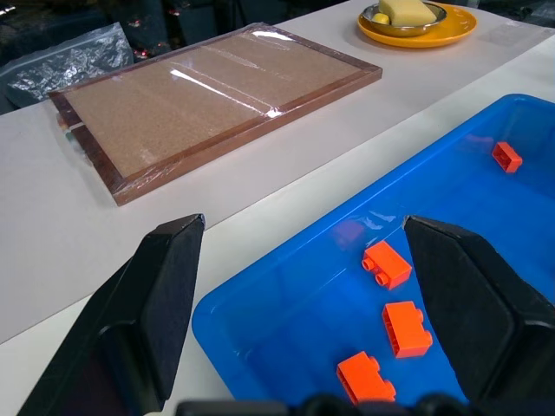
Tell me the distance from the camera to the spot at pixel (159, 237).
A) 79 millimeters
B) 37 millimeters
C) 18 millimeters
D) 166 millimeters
A

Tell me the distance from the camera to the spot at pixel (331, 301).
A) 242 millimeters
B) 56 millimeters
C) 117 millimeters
A

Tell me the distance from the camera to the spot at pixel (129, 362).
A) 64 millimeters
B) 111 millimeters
A

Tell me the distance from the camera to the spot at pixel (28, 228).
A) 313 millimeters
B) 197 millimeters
A

